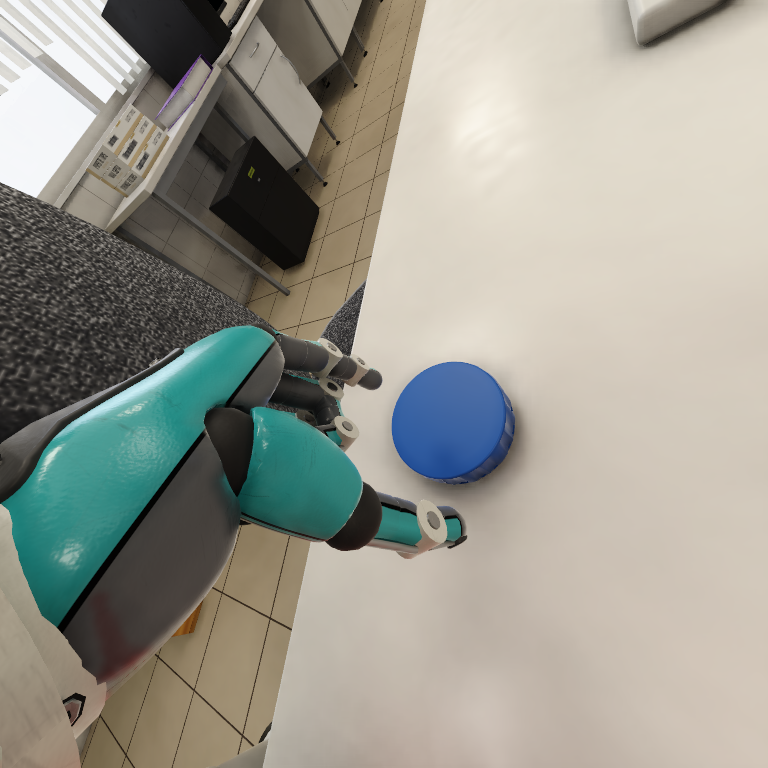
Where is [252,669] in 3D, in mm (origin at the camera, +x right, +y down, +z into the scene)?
(-470, 1021, 1157)

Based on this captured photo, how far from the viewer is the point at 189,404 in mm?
52

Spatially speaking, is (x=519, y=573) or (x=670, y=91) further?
(x=670, y=91)

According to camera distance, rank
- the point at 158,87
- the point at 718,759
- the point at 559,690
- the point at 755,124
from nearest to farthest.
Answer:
1. the point at 718,759
2. the point at 559,690
3. the point at 755,124
4. the point at 158,87

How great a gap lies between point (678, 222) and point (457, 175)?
157 millimetres

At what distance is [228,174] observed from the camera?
6.022 feet

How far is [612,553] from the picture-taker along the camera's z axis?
0.12 meters

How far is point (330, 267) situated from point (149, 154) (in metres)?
0.99

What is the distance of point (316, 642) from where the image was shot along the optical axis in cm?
17.1

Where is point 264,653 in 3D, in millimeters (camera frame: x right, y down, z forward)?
(-427, 962, 1154)

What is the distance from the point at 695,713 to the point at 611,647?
2.2 centimetres

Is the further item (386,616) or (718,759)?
(386,616)

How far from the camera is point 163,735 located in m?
1.27

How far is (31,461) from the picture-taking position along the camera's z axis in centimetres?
3.8

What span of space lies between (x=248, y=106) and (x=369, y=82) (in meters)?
1.28

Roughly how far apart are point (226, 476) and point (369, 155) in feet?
8.60

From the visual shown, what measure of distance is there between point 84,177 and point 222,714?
8.185 ft

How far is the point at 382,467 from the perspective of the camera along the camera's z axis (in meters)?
0.19

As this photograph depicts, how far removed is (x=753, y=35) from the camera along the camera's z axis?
6.47 inches

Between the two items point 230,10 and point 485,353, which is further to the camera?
point 230,10

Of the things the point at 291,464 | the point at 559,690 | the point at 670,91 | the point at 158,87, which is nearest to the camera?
the point at 291,464

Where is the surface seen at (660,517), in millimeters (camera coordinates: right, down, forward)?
(99, 48, 116)

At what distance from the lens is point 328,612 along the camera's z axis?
0.17 metres
